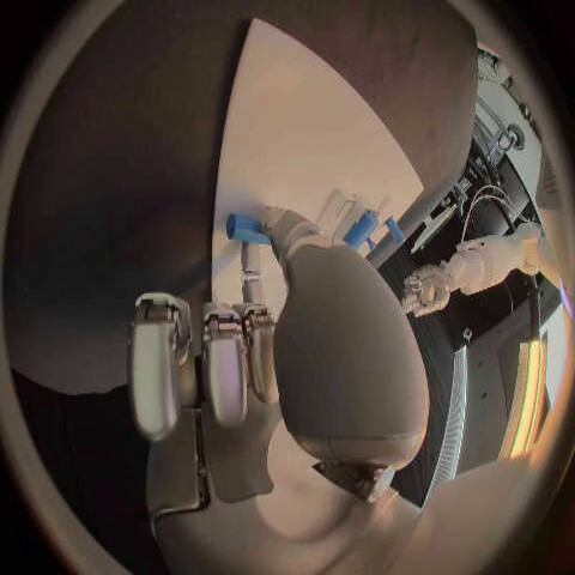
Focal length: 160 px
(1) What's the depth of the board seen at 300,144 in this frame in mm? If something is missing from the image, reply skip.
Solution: 93
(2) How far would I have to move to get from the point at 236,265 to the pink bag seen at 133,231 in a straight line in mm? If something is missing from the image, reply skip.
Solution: skip
